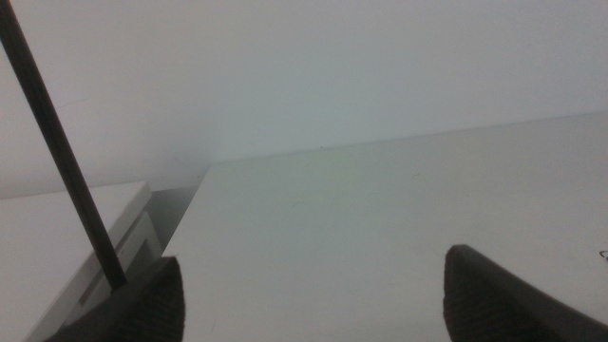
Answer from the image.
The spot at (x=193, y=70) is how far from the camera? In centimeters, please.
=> I'd estimate 60.5 cm.
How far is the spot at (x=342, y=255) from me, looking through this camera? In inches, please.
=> Around 16.4 in.
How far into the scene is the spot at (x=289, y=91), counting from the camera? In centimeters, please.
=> About 61.4 cm.
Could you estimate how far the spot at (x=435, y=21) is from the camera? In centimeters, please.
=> About 56.5 cm from the camera.
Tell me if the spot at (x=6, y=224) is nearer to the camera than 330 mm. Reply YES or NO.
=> NO.
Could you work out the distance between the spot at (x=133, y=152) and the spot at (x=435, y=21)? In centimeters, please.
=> Best guess: 47.9 cm.
